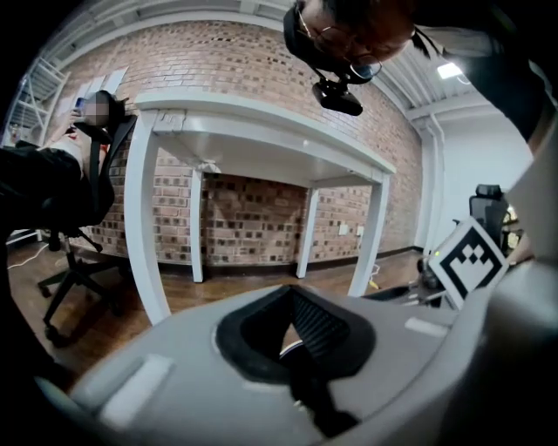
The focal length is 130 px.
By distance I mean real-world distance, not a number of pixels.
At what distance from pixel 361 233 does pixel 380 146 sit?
974 millimetres

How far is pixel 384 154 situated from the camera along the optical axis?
45.41 inches

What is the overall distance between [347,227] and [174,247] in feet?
4.283

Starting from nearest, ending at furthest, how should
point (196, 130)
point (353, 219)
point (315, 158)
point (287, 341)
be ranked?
point (196, 130), point (315, 158), point (287, 341), point (353, 219)

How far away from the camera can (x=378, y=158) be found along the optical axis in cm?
32.6

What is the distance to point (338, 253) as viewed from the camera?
3.598ft

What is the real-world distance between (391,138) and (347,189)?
111.4 centimetres

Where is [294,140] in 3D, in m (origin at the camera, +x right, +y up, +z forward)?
(0.023, 0.176, 0.261)

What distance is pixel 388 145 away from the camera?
3.825 ft

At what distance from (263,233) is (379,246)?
4.571 feet

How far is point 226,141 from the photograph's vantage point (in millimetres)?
307

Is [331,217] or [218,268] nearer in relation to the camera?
[218,268]

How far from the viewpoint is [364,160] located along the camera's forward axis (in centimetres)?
33.5

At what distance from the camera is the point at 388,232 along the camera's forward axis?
1374mm

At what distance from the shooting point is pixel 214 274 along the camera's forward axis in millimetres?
755

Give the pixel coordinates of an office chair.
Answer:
(104, 187)

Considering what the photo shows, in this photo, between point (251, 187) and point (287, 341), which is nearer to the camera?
point (287, 341)

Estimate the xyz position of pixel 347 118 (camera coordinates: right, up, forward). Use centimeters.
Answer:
(56.6, 90.7, 92.3)
